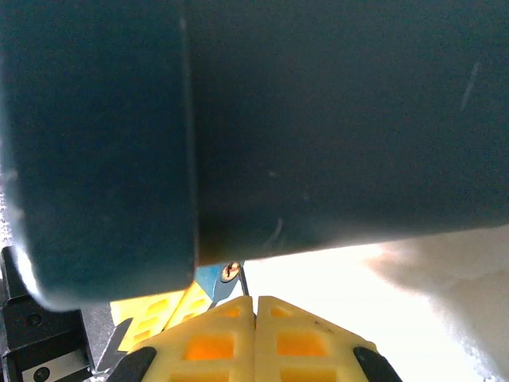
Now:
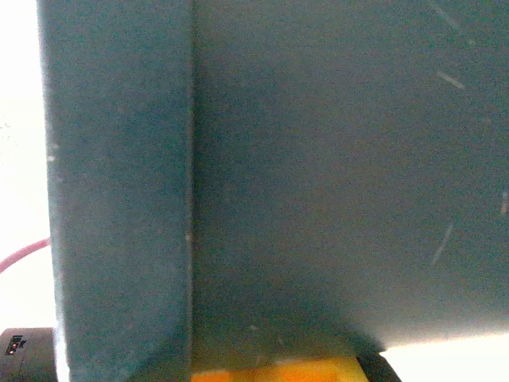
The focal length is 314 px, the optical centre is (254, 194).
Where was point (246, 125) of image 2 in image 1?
out of view
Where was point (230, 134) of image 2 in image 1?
out of view
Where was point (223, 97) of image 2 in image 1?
out of view
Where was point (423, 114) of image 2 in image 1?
out of view
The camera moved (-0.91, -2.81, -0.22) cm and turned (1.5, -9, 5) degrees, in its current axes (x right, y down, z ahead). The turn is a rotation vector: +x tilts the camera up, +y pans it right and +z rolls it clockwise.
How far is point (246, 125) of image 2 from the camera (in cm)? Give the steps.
Same point in image 1: out of view, so can't triangulate
Estimated depth ≈ 4.5 cm
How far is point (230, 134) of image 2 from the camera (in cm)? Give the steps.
Same point in image 1: out of view, so can't triangulate
Estimated depth ≈ 4.5 cm
